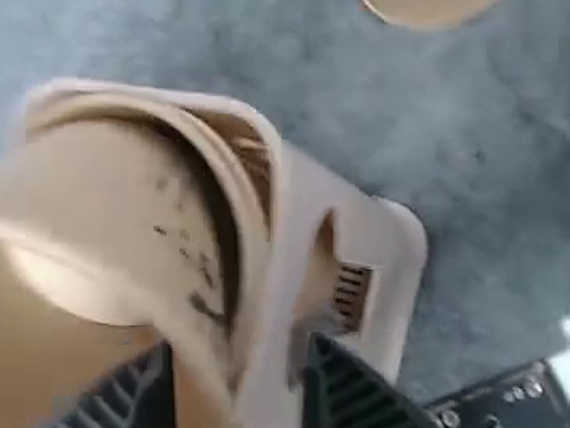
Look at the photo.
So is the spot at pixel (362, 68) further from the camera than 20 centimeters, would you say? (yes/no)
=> Yes
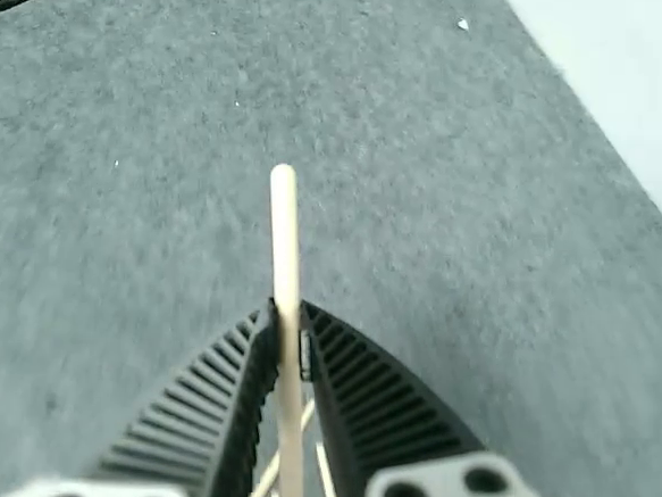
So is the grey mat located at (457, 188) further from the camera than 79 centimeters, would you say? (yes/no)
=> No
